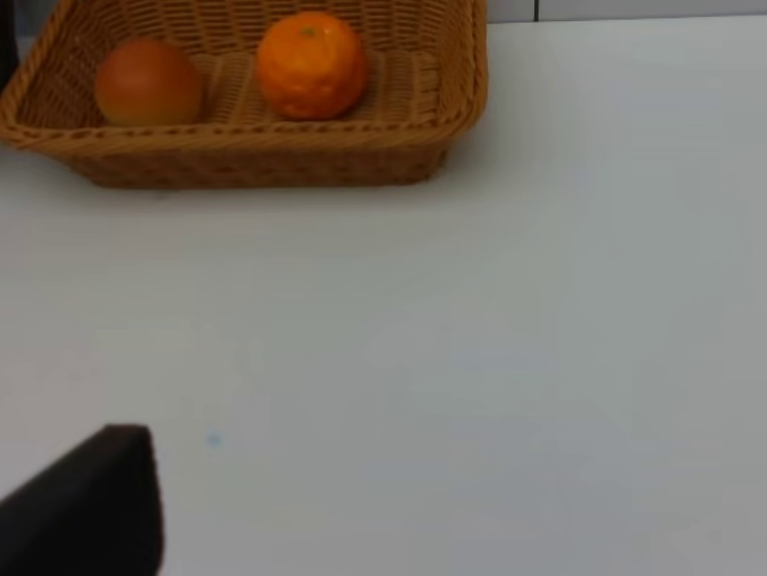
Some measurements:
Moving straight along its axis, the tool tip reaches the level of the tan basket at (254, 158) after 15.8 in.
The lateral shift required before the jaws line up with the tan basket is 4.4 in to the left.
